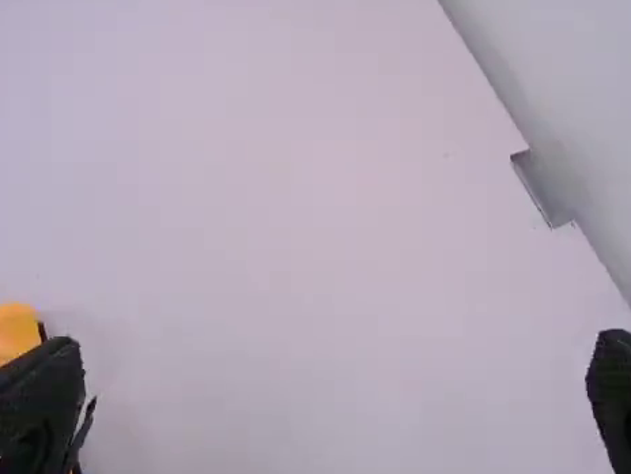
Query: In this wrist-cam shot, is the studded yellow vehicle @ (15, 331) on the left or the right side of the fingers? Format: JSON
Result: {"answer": "left"}
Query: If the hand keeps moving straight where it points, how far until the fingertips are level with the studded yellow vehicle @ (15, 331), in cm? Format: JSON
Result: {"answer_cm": 9}
